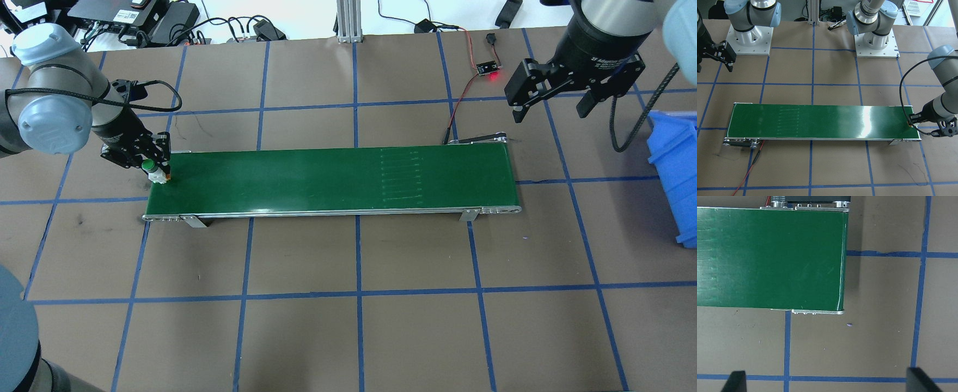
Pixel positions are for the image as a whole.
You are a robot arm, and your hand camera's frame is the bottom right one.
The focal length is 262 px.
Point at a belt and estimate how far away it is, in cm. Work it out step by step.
Location: (735, 254)
Edge pixels: (734, 306), (735, 208)
Size in pixels = √((735 - 734)² + (306 - 208)²) = 98 px
Actual size ≈ 14.7 cm
Depth = focal length · actual size / size in pixels = 262 · 14.7 / 98 = 39.3 cm
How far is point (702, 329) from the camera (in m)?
0.479
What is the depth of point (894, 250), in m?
0.461
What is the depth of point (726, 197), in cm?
44.4
